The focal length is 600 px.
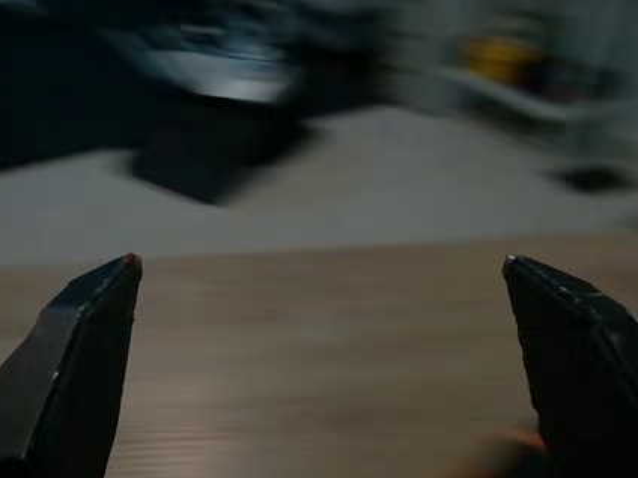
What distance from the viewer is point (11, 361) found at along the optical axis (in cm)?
7.5

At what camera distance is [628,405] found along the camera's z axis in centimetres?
7.5

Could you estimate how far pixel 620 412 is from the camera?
7.6cm

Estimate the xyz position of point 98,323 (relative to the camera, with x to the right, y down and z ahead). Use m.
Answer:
(-0.031, 0.012, 0.084)

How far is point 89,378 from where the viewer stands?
79 mm

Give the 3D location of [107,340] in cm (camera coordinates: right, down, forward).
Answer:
(-3.2, 1.5, 8.8)

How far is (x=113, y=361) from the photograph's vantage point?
9.2 centimetres

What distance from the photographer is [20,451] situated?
63mm

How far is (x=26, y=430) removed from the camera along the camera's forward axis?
0.07 meters

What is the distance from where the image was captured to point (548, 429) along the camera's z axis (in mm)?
95

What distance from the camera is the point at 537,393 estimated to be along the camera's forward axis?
0.328ft
